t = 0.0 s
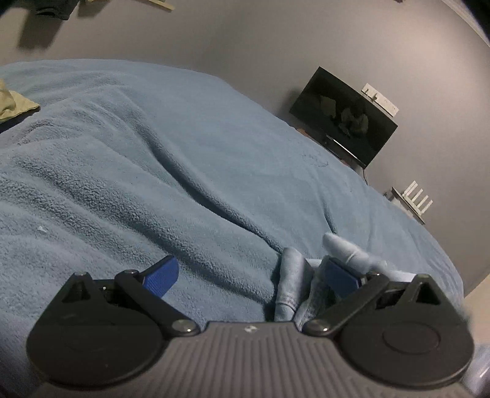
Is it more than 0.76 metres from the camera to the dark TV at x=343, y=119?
yes

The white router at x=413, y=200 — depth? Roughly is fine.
Estimated at 1.8 metres.

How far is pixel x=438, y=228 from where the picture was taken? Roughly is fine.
Roughly 1.8 metres.

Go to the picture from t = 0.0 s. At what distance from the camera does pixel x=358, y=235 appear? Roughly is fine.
I'd estimate 0.6 metres.

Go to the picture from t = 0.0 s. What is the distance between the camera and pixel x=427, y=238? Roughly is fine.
That's 1.0 metres.

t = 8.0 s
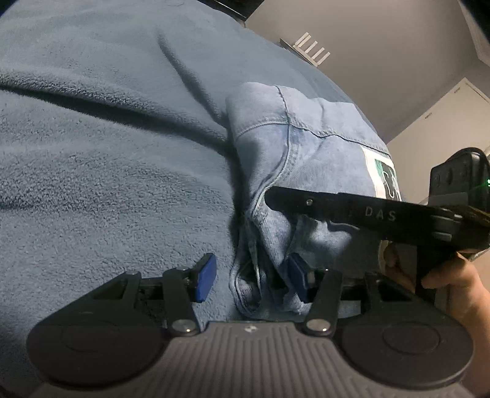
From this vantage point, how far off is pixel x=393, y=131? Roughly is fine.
Roughly 2.6 metres from the viewpoint.

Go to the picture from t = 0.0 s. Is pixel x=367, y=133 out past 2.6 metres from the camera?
no

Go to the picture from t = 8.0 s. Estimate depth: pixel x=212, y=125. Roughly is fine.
Close to 0.2 metres.

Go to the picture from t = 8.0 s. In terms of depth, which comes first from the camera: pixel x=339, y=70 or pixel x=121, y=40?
The closer one is pixel x=121, y=40.

